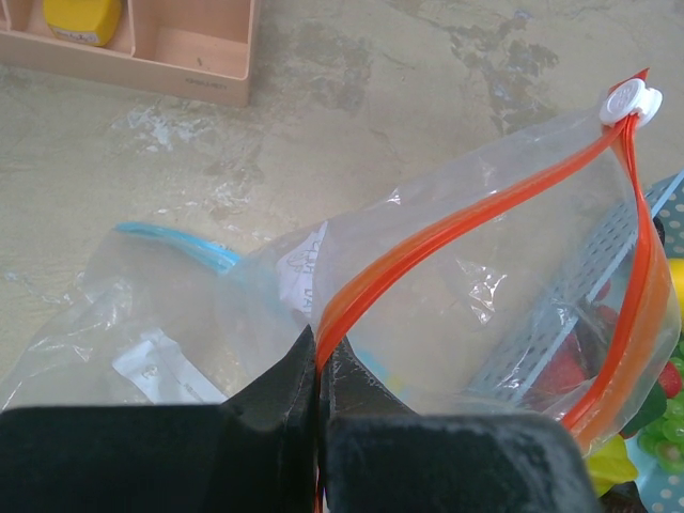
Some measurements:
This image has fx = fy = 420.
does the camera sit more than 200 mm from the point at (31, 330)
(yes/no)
yes
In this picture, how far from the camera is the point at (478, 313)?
376 mm
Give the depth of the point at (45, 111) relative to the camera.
321 mm
